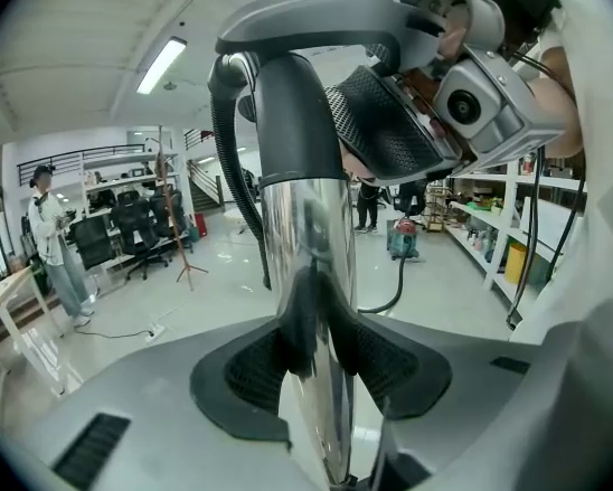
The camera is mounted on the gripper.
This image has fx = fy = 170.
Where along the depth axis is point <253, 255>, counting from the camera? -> 2.378 m
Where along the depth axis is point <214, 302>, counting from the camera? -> 1.469 m
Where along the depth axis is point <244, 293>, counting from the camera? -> 1.581 m
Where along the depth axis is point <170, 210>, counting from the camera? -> 1.487 m
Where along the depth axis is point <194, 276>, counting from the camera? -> 1.908 m
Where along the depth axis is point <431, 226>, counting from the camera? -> 2.537 m
